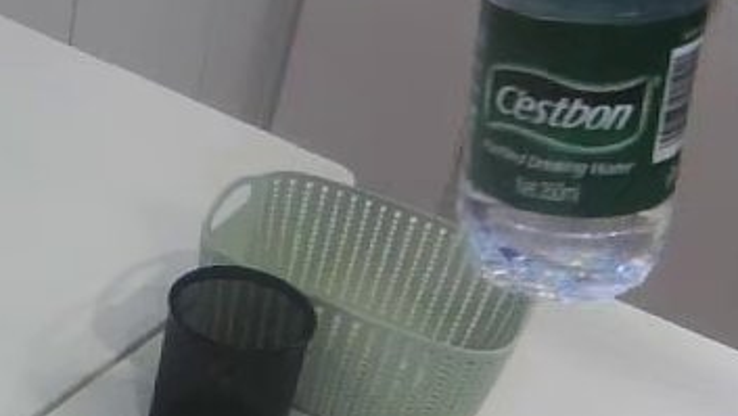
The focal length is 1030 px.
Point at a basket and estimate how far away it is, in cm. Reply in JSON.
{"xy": [375, 373], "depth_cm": 61.0}
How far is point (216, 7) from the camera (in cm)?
179.8
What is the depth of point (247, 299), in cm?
59.4
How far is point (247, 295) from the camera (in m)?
0.59
